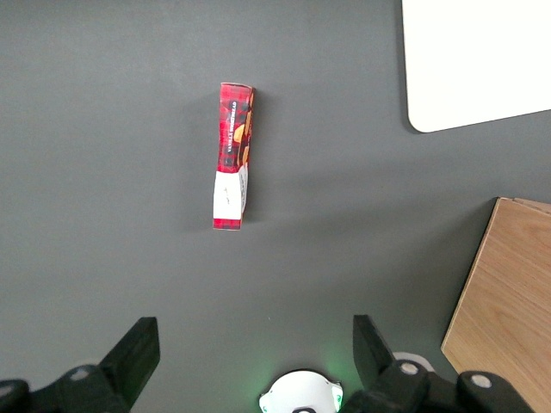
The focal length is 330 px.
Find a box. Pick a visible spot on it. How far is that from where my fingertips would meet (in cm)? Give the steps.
Where the fingertips would meet: pixel (253, 317), depth ~ 16.3 cm
Box: pixel (233, 154), depth ~ 46.9 cm
Ahead = object depth - fingertip depth = 46.9 - 16.3 = 30.6 cm
Right of the fingertips ~ -5.0 cm
Down from the fingertips ~ -13.2 cm
Total distance = sqrt(ahead**2 + right**2 + down**2) = sqrt(30.6**2 + (-5.0)**2 + (-13.2)**2) = 33.7 cm
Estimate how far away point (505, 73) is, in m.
0.550
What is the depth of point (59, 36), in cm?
50.5
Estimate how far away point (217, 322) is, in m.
0.678
